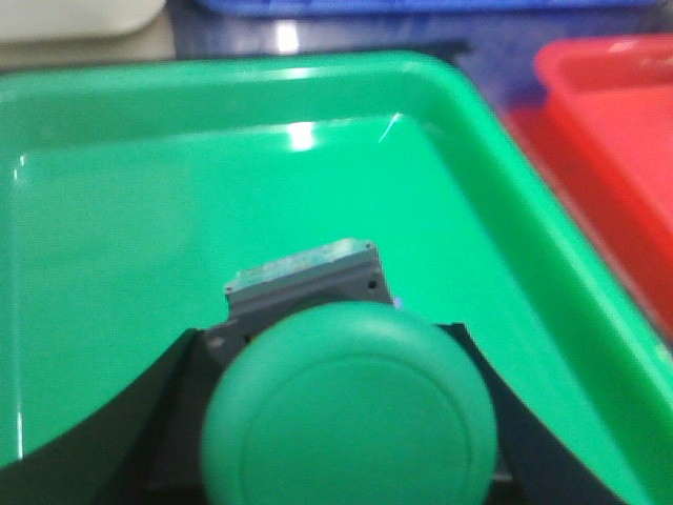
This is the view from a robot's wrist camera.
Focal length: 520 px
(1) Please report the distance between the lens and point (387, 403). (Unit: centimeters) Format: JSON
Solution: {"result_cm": 6.9}
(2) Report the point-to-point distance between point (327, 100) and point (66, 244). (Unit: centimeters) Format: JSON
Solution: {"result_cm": 15.2}
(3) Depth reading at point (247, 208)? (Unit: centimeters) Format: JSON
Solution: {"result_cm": 25.3}
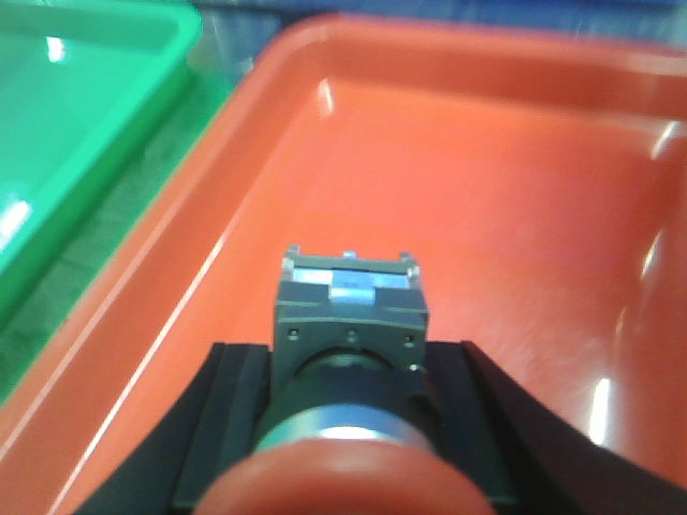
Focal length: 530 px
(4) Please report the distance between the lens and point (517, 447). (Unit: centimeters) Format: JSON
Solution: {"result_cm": 8.1}
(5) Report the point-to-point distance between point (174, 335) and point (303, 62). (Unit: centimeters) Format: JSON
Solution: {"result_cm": 16.7}
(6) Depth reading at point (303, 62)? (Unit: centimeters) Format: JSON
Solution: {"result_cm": 30.5}
